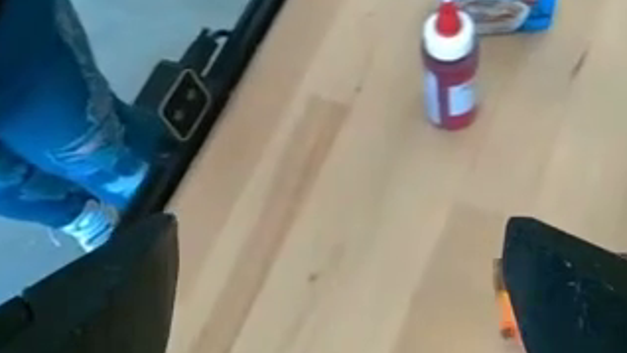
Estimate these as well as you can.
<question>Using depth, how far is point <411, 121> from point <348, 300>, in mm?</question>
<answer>approx 134 mm</answer>
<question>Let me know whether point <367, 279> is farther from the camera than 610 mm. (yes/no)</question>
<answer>no</answer>
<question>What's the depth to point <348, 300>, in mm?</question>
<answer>I'd say 414 mm.</answer>
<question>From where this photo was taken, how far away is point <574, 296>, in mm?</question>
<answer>87 mm or so.</answer>
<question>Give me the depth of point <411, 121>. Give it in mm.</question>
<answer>Roughly 456 mm.</answer>
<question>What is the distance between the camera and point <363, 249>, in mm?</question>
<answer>Point <363, 249> sits about 425 mm away.</answer>
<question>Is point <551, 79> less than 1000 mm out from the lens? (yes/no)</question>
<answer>yes</answer>
